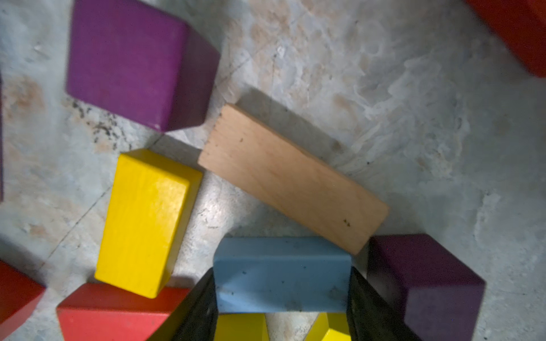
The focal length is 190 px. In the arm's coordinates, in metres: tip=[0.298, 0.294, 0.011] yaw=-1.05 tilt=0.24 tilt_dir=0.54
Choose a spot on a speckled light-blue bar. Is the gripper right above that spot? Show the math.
Speckled light-blue bar: pixel (281, 262)
Going straight down, the gripper lands at: (278, 277)
Offset right in the image ≈ 0.002 m
Offset up in the image ≈ 0.015 m
Image right, in the arm's axes = (cos(yaw), sin(yaw)) = (cos(-1.05), sin(-1.05)) = (0.498, -0.867)
Image up, in the arm's axes = (-sin(yaw), cos(yaw)) = (0.867, 0.498)
Move = offset right * image right + offset up * image up = 0.002 * (0.498, -0.867) + 0.015 * (0.867, 0.498) = (0.014, 0.006) m
Goal = tip + move = (0.298, 0.294) + (0.014, 0.006) = (0.312, 0.300) m
Distance to move = sqrt(0.014^2 + 0.006^2) = 0.015 m
Lined up (within 0.02 m)? 0.015 < 0.02, so yes
